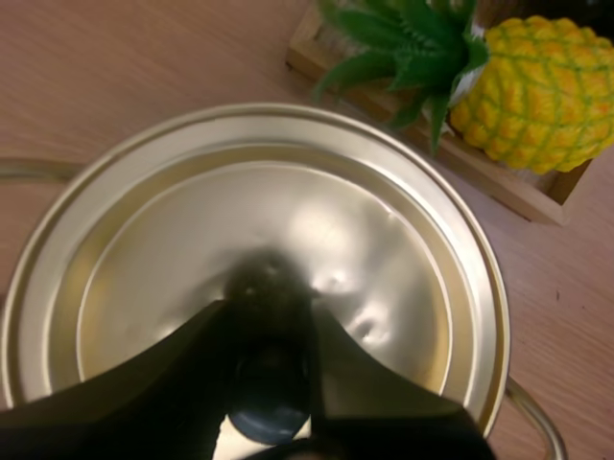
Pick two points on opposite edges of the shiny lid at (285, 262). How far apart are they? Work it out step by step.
Physical span ≈ 16.2 cm
Edges: (26, 247), (501, 276)
Span in the image = √((501 - 26)² + (276 - 247)²) = 476 px
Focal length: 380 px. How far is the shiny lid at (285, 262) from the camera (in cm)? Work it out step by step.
Depth = focal length · physical span / span in the image = 380 · 16.2 / 476 = 12.9 cm
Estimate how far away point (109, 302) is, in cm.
13.0
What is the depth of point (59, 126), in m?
0.186
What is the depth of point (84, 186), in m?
0.120
